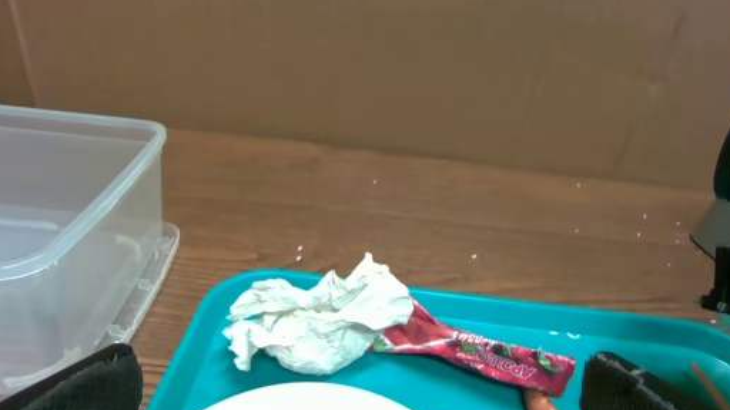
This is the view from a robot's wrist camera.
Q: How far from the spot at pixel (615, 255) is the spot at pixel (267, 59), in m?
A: 0.450 m.
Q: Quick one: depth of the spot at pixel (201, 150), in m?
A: 0.559 m.
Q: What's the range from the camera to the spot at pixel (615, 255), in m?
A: 0.465 m.
